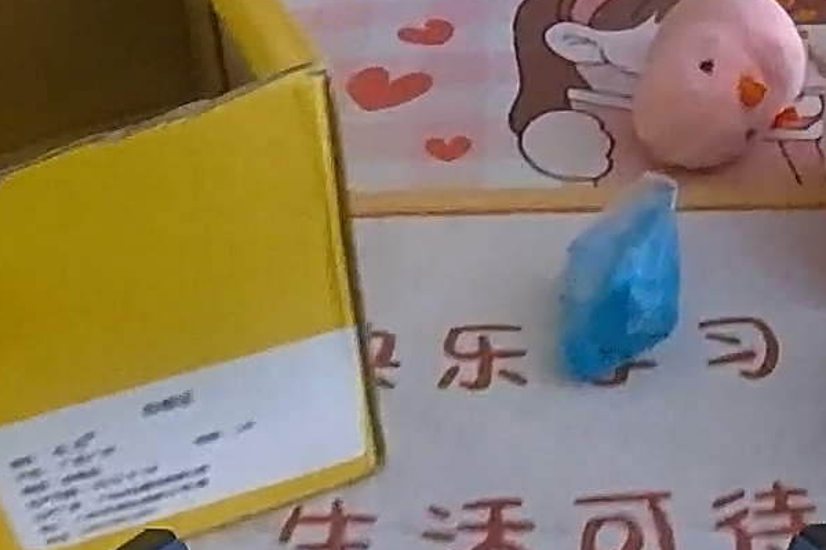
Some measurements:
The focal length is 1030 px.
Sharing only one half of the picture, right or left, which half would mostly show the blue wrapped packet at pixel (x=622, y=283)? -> right
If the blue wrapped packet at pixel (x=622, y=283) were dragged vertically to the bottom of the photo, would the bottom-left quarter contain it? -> no
